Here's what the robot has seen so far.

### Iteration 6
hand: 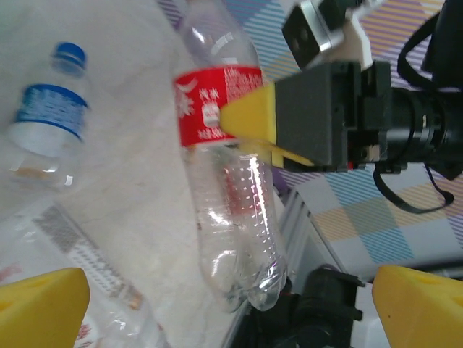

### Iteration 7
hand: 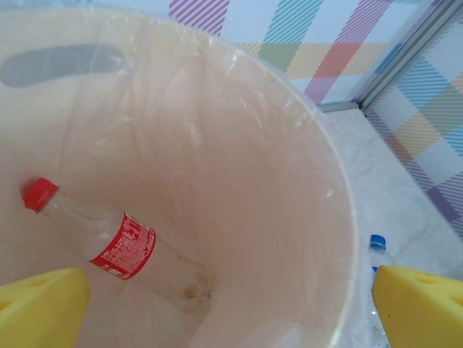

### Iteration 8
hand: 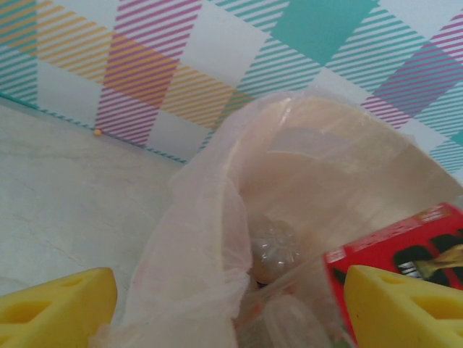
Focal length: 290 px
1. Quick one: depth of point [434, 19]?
0.327 m.
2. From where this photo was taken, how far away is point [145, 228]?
0.402 m.
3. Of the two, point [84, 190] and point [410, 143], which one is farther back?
Point [84, 190].
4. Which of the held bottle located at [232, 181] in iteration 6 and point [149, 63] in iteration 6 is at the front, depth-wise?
The held bottle located at [232, 181] in iteration 6.
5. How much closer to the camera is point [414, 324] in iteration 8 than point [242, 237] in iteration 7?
0.234 m.
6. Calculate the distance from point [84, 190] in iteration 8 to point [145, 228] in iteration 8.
0.099 m.
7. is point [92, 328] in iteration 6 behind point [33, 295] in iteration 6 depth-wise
Yes.
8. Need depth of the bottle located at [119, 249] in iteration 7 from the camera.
0.279 m.
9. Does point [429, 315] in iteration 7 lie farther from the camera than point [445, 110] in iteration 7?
No.
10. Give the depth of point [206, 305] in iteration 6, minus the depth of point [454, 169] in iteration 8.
-0.151 m.
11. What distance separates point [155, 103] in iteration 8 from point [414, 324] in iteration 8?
0.426 m.
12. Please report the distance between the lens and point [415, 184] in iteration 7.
0.667 m.
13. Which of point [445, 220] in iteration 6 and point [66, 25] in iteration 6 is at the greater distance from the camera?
Point [445, 220] in iteration 6.
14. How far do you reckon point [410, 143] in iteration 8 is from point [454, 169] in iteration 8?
0.393 m.
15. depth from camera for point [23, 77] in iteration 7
0.181 m.
